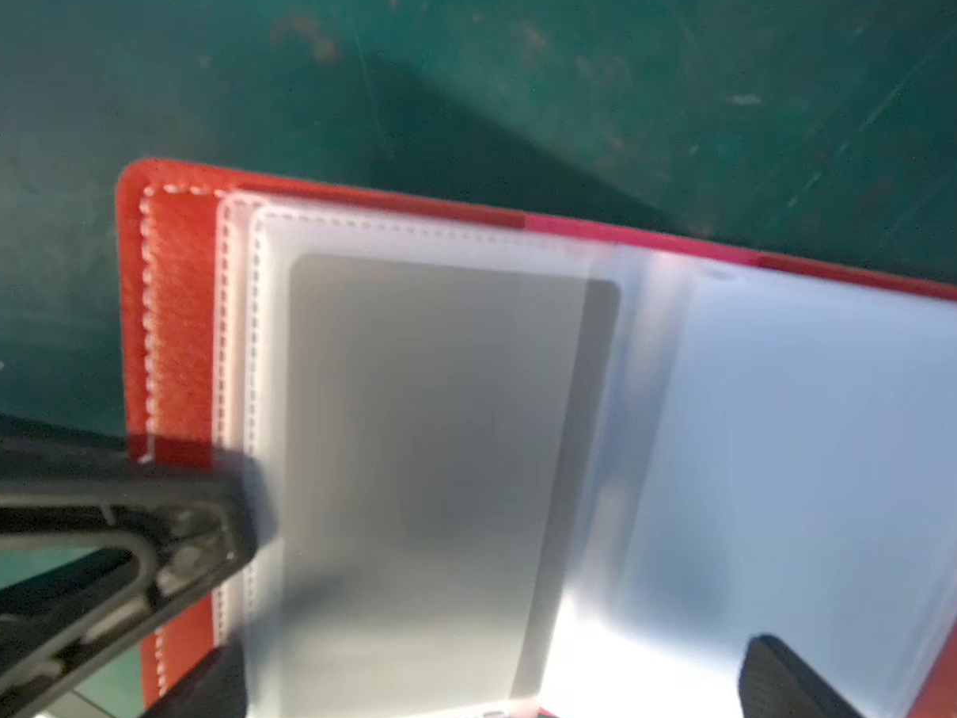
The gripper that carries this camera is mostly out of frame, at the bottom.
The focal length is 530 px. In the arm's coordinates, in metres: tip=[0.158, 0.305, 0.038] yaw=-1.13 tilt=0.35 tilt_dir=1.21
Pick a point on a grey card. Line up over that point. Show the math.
Grey card: pixel (438, 463)
Where the gripper would land: (485, 655)
Gap right in the picture ≈ -0.007 m
Gap up in the picture ≈ 0.039 m
Picture right, in the arm's axes = (cos(yaw), sin(yaw)) = (cos(-1.13), sin(-1.13)) = (0.427, -0.904)
Picture up, in the arm's axes = (-sin(yaw), cos(yaw)) = (0.904, 0.427)
Move = gap right * picture right + gap up * picture up = -0.007 * (0.427, -0.904) + 0.039 * (0.904, 0.427) = (0.032, 0.023) m
Goal = tip + move = (0.158, 0.305) + (0.032, 0.023) = (0.190, 0.328) m
Length of the move = sqrt(0.032^2 + 0.023^2) = 0.039 m
Lined up already (within 0.02 m)? 0.039 >= 0.02, so no
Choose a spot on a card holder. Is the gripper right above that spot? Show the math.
Card holder: pixel (182, 299)
Where the gripper would land: (485, 655)
Gap right in the picture ≈ -0.041 m
Gap up in the picture ≈ 0.065 m
Picture right, in the arm's axes = (cos(yaw), sin(yaw)) = (cos(-1.13), sin(-1.13)) = (0.427, -0.904)
Picture up, in the arm's axes = (-sin(yaw), cos(yaw)) = (0.904, 0.427)
Move = gap right * picture right + gap up * picture up = -0.041 * (0.427, -0.904) + 0.065 * (0.904, 0.427) = (0.041, 0.065) m
Goal = tip + move = (0.158, 0.305) + (0.041, 0.065) = (0.199, 0.370) m
Length of the move = sqrt(0.041^2 + 0.065^2) = 0.077 m
Lined up (within 0.02 m)? 0.077 >= 0.02, so no
